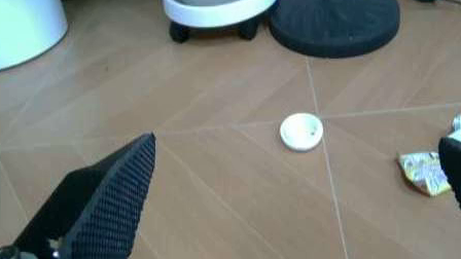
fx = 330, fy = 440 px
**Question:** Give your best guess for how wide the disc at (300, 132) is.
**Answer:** around 9.7 centimetres

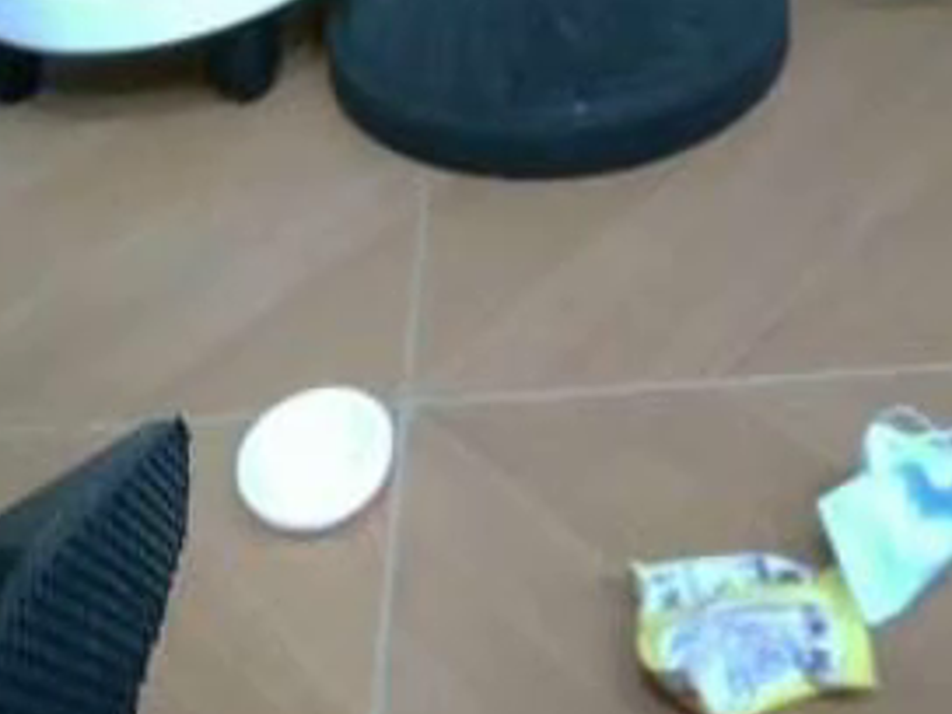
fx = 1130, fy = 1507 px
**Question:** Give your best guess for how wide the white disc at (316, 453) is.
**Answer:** around 9.7 centimetres

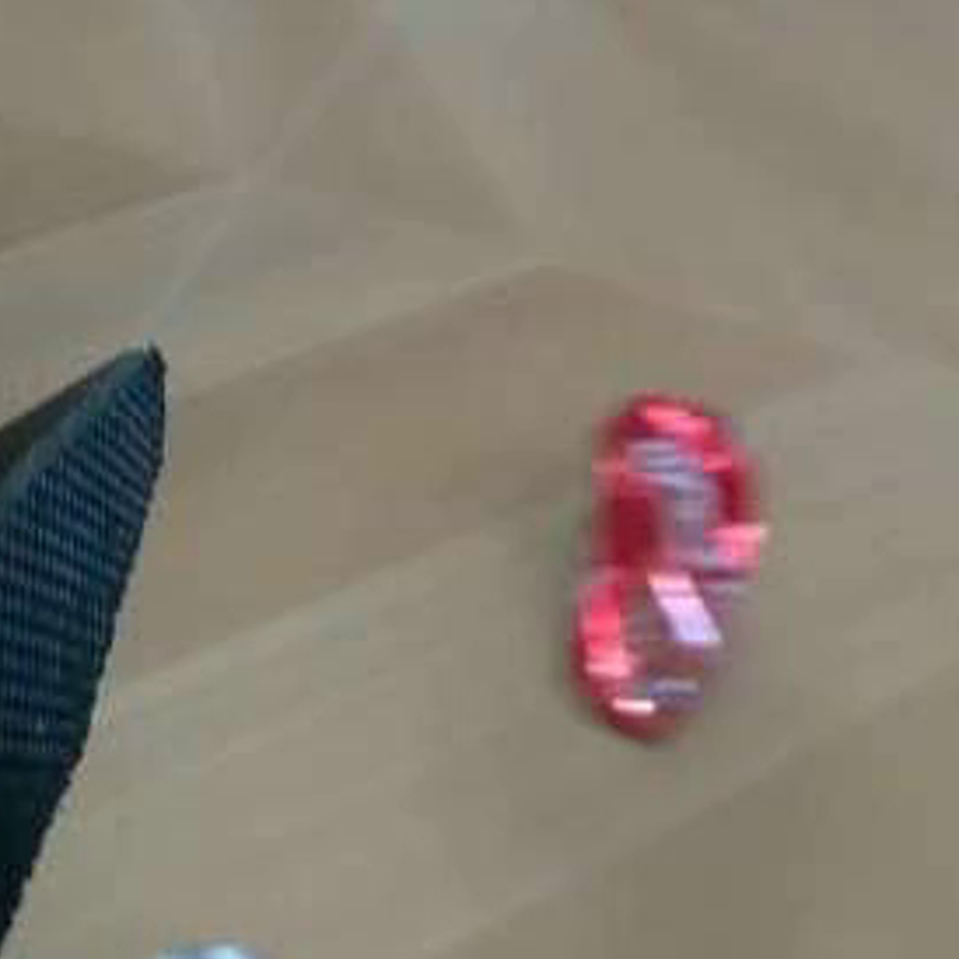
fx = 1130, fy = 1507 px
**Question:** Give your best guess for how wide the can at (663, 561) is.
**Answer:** around 7.0 centimetres

